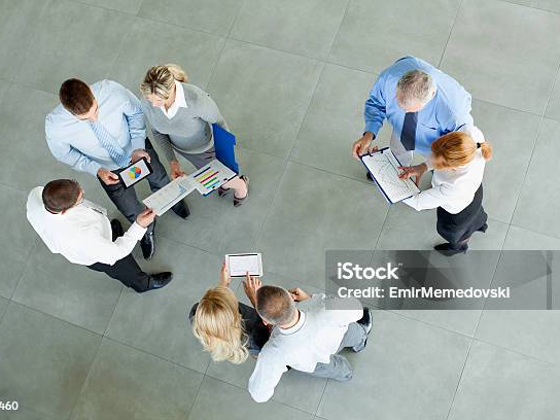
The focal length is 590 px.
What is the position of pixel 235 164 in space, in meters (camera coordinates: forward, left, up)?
(3.88, 0.30, 0.30)

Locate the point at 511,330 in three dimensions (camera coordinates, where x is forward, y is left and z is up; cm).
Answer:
(399, -156, -82)

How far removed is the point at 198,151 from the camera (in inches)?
153

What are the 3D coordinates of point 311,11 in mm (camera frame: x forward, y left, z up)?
(4940, -264, 1671)

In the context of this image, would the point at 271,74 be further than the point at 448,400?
Yes

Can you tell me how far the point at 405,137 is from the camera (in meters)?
3.61

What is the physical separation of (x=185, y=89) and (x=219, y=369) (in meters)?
1.95

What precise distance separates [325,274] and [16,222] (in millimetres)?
2510

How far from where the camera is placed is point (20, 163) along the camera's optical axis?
15.9 feet

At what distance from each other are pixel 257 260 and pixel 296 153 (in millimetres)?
1244

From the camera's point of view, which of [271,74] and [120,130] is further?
[271,74]

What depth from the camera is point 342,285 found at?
13.9 feet

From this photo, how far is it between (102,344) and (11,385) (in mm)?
729

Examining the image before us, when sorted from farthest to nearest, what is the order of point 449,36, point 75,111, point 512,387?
point 449,36 → point 512,387 → point 75,111

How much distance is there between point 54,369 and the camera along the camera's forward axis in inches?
168

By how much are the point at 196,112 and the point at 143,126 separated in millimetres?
421

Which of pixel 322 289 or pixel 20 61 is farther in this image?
pixel 20 61

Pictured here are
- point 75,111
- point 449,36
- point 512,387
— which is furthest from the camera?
point 449,36

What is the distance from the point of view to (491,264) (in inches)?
164

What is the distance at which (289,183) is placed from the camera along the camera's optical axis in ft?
14.8

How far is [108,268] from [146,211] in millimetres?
465

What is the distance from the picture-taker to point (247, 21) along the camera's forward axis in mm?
4996

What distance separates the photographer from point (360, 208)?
14.4 feet
